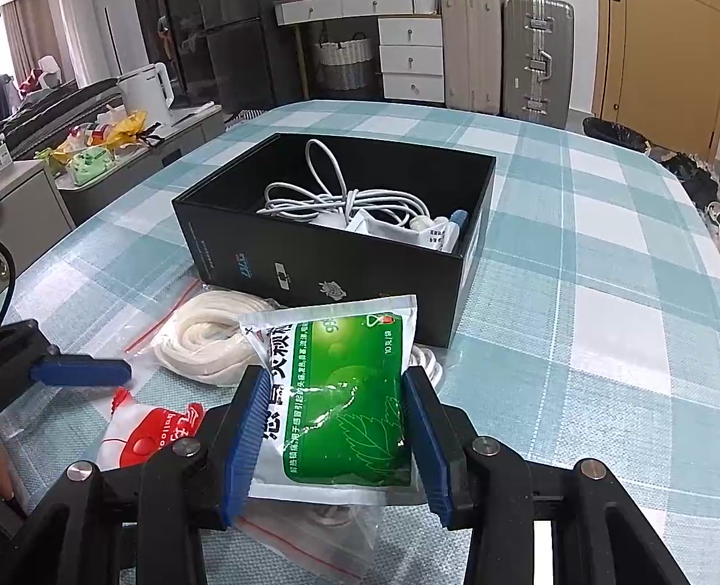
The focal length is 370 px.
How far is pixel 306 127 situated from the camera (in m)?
0.51

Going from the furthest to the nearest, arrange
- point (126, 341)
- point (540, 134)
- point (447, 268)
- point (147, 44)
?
point (147, 44), point (540, 134), point (126, 341), point (447, 268)

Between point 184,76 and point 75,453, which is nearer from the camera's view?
point 75,453

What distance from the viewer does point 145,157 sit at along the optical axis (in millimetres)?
851

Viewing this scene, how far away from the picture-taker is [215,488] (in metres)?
0.07

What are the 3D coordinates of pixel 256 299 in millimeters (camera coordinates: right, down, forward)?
(-61, 4, 216)

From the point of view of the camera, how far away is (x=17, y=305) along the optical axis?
0.829 feet

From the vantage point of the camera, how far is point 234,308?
211mm

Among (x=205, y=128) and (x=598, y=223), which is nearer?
(x=598, y=223)

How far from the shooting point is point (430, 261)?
0.509 feet

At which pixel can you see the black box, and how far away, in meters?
[336,266], 0.181 meters

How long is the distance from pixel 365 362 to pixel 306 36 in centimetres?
244.7

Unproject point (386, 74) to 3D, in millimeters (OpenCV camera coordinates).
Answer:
(161, -1173, 1768)

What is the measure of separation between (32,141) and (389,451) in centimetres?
195.0

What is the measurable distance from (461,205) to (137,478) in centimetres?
24.4

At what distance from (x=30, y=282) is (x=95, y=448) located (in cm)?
25.6

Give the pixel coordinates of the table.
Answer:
(591, 327)

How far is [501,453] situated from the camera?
0.08 metres

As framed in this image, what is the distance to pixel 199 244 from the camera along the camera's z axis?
222mm

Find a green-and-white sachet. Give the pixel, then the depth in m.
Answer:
(345, 393), 0.118 m
